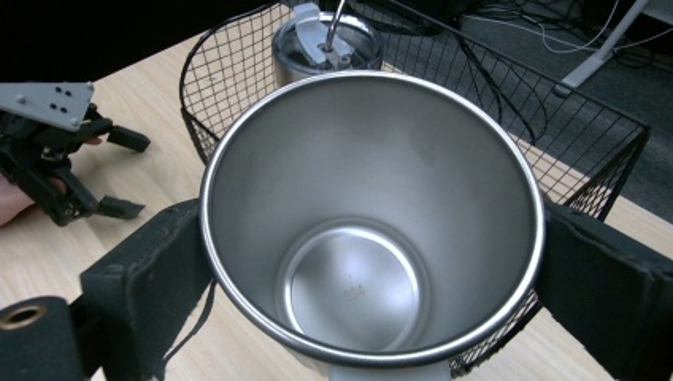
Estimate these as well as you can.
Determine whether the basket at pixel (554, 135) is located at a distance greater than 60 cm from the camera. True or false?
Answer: True.
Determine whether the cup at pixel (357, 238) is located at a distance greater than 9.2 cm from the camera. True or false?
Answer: True.
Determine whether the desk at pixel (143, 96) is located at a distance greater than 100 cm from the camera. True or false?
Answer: False.
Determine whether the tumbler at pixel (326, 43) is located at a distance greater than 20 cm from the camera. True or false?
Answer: True.
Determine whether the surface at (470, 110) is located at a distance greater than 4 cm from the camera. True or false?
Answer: True.
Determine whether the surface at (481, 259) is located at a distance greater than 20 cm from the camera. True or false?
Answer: False.
